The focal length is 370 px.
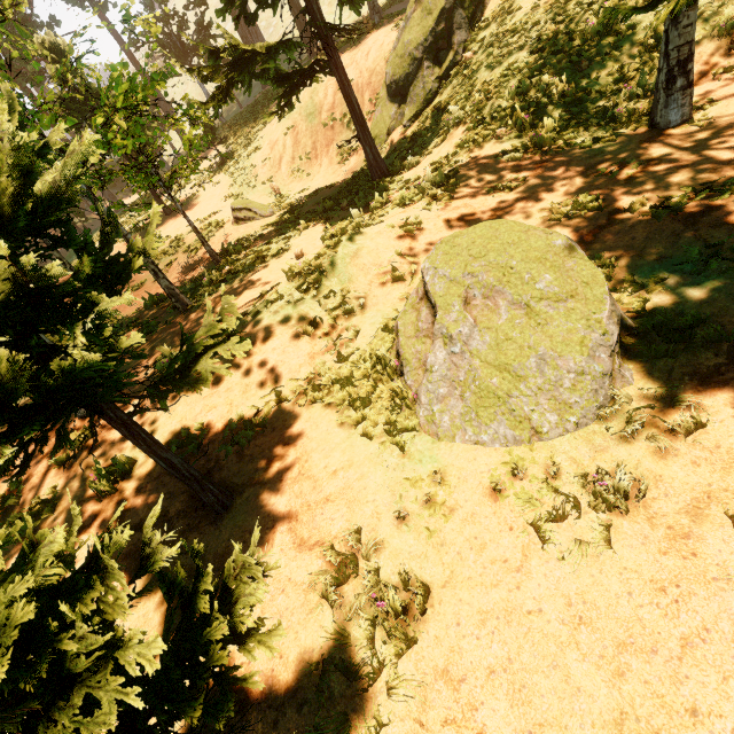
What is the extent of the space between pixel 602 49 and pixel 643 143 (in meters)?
4.44

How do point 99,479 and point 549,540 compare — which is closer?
point 549,540

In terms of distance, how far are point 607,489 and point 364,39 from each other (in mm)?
22936

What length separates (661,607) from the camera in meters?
2.50

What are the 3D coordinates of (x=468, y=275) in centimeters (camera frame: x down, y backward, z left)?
(-114, -460, -127)

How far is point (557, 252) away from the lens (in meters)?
4.31

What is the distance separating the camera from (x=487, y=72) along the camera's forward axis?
11742mm

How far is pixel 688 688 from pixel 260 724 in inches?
117

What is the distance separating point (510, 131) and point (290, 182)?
43.3 ft

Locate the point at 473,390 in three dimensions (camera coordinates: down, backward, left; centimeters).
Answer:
(27, -416, -120)

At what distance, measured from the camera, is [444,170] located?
402 inches

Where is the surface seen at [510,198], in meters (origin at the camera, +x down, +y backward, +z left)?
(-3.57, -7.79, -3.06)

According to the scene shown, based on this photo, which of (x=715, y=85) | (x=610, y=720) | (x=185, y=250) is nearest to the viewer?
(x=610, y=720)

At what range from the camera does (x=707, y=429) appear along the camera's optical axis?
10.6 feet

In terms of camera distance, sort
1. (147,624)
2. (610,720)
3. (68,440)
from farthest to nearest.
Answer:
(147,624)
(68,440)
(610,720)

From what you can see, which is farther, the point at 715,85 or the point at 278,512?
the point at 715,85

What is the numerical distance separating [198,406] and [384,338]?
359 cm

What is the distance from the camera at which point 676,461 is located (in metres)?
3.13

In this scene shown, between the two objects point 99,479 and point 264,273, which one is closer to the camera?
point 99,479

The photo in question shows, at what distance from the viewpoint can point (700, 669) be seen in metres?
2.23

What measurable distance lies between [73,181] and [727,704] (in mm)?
5398

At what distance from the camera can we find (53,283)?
242 centimetres

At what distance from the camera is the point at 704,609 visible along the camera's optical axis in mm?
2414
